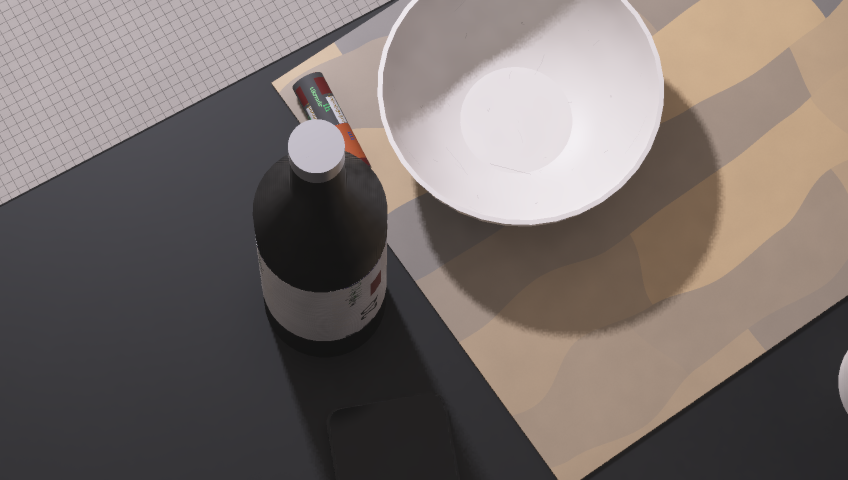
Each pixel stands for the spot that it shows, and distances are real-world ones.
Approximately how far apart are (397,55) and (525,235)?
0.454 feet

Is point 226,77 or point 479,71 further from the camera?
point 226,77

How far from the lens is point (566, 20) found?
1898mm

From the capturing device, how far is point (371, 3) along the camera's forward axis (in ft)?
8.466

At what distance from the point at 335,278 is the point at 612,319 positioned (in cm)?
24.3

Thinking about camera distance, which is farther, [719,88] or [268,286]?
[719,88]

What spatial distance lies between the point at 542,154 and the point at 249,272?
7.82 inches

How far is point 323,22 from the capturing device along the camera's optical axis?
2.575m

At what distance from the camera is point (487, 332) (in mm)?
1865

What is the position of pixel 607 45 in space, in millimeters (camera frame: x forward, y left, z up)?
(1890, -115, 122)

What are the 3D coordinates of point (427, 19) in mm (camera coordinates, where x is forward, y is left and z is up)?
(1879, -2, 138)

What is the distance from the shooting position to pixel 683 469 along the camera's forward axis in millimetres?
1845

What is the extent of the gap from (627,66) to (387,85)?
15.2 cm

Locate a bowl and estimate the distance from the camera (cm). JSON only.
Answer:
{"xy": [520, 103], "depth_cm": 190.4}

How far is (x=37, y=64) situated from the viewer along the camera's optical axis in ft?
8.398

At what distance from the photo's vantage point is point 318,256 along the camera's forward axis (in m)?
1.671

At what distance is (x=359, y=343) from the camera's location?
185.5 cm

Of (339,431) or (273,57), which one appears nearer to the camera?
(339,431)
